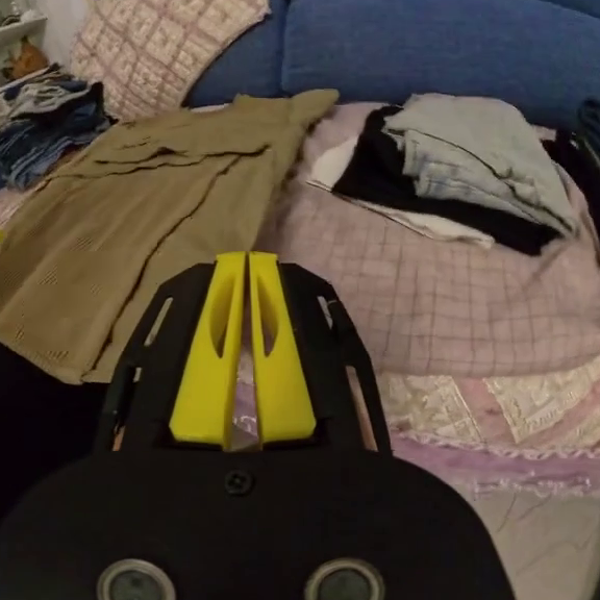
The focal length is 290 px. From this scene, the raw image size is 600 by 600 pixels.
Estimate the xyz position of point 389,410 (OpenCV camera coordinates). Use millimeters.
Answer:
(144, 177, 450)

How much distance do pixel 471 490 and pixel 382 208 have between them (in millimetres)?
574

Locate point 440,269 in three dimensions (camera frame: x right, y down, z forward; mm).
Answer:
(238, -46, 471)

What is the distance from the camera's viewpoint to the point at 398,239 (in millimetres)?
518

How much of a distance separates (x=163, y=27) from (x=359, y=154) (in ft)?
4.804

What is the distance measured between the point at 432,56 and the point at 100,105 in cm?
187.8

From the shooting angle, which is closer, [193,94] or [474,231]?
[474,231]

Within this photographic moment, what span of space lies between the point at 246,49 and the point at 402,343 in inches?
56.13

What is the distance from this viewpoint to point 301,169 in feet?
2.404

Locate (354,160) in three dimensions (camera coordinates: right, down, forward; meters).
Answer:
(0.127, -0.301, 0.599)

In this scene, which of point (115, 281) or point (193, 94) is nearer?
point (115, 281)

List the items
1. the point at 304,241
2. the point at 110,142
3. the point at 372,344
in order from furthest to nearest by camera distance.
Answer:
the point at 110,142
the point at 304,241
the point at 372,344

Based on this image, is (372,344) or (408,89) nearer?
(372,344)

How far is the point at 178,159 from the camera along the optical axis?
2.780 feet

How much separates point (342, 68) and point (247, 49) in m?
0.490

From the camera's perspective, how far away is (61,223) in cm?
68.8

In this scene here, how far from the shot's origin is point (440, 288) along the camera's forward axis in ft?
1.480

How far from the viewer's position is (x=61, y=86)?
1087 mm

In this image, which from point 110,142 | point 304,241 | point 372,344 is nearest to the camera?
point 372,344

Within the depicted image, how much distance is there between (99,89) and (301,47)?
135.9 cm

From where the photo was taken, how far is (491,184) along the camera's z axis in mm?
501

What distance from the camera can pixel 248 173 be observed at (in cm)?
72.3

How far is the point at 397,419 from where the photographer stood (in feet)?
1.480
